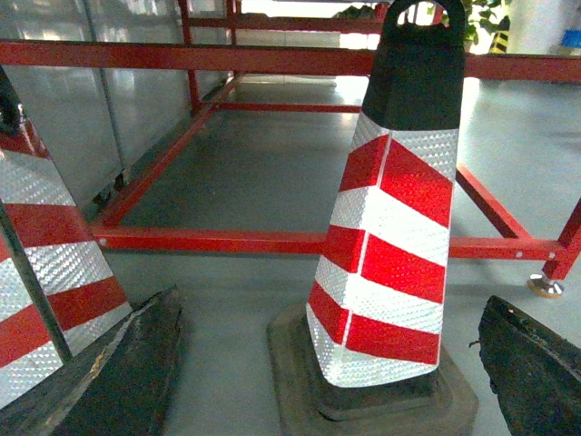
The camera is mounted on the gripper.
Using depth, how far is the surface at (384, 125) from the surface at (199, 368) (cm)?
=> 58.0
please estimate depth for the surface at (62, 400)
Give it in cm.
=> 6.2
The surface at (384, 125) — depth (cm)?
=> 44.0
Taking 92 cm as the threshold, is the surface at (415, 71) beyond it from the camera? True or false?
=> False.
